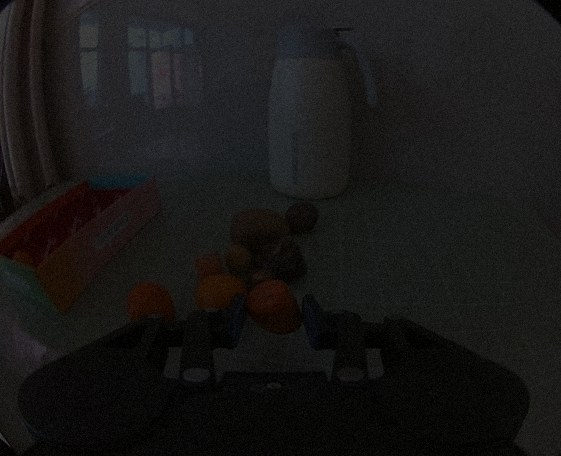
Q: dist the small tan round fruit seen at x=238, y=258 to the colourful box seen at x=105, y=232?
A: 0.165 metres
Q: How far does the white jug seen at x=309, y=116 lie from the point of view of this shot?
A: 0.324 metres
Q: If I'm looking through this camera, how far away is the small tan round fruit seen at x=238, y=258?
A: 0.234 metres
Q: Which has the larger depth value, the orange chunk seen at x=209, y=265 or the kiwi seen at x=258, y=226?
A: the kiwi
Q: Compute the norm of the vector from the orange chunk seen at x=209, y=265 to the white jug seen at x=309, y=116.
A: 0.240 metres
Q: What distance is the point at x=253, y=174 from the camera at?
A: 0.499 metres
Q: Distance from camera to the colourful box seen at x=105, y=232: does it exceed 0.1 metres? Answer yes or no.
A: yes
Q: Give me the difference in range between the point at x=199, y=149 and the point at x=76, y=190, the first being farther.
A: 0.165 metres
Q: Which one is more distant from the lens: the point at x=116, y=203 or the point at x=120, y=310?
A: the point at x=116, y=203
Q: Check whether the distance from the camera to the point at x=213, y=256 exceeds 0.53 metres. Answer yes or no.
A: no
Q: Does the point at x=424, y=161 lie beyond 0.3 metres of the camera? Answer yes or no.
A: yes
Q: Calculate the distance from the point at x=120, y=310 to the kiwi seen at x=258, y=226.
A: 0.156 metres
